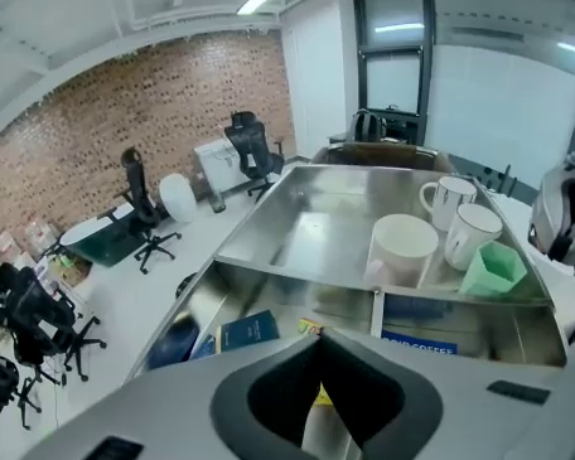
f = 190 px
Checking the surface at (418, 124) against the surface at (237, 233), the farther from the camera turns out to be the surface at (418, 124).
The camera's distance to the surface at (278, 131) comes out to 324cm.
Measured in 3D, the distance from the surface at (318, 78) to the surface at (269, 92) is 89cm.
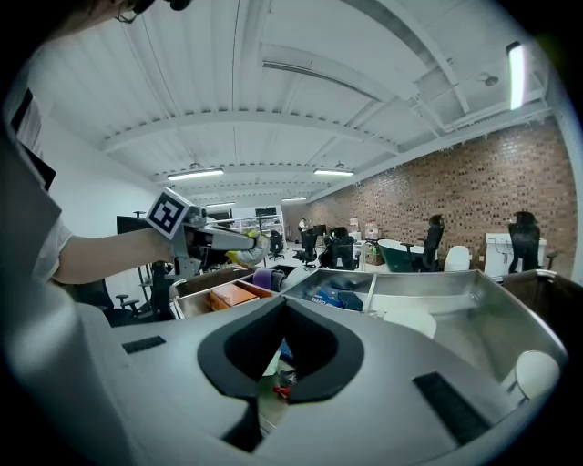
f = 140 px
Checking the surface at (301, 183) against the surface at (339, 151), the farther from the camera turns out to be the surface at (301, 183).
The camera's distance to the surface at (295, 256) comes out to 327cm.
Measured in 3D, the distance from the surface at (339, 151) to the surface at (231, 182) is 316cm.
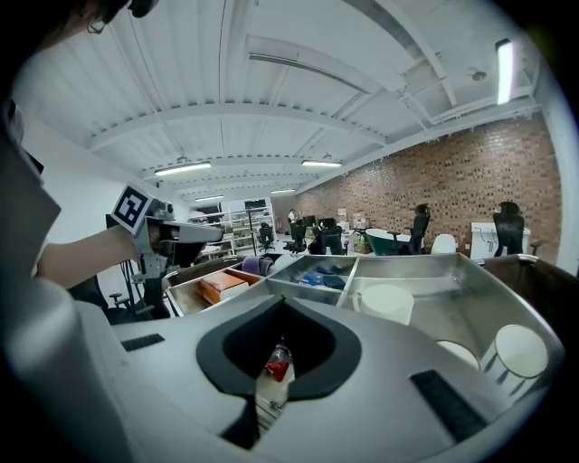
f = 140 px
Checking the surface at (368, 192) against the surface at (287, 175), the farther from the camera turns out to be the surface at (287, 175).
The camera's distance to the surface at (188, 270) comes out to 60cm.
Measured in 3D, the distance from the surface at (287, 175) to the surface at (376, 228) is 313cm.
